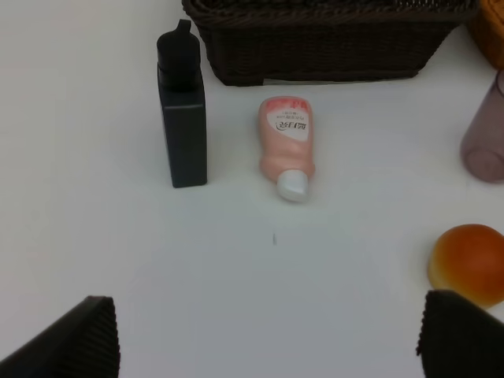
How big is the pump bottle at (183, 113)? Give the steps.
True size ≈ 14.1 cm
Edge pixels: (175, 29), (191, 185)
Apparent size = √((191 - 175)² + (185 - 29)²) = 157 px
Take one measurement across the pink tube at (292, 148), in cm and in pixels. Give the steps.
True size ≈ 4.7 cm
Edge pixels: (262, 150), (312, 148)
Apparent size = √((312 - 262)² + (150 - 148)²) = 50 px
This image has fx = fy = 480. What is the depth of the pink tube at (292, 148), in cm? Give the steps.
Distance = focal length × true size / apparent size = 480 × 4.7 / 50 = 45.1 cm
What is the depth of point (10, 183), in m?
0.436
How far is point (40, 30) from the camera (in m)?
0.558
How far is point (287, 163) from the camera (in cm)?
43.5
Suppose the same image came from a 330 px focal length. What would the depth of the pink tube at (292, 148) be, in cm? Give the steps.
Distance = focal length × true size / apparent size = 330 × 4.7 / 50 = 31.0 cm
